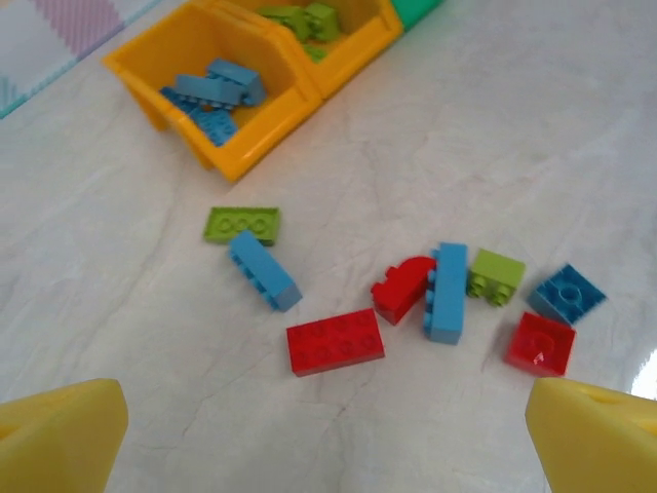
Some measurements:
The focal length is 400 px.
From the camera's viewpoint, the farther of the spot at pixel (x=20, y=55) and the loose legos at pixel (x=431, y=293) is the spot at pixel (x=20, y=55).
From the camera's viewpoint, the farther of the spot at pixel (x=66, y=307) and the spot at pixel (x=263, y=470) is the spot at pixel (x=66, y=307).
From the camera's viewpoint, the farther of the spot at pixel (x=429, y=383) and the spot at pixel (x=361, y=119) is the spot at pixel (x=361, y=119).
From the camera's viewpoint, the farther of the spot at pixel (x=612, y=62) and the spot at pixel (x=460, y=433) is the spot at pixel (x=612, y=62).
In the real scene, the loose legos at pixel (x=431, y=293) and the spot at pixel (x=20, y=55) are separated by 59.6cm, point to point.
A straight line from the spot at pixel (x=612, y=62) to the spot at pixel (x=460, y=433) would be 37.0cm long.
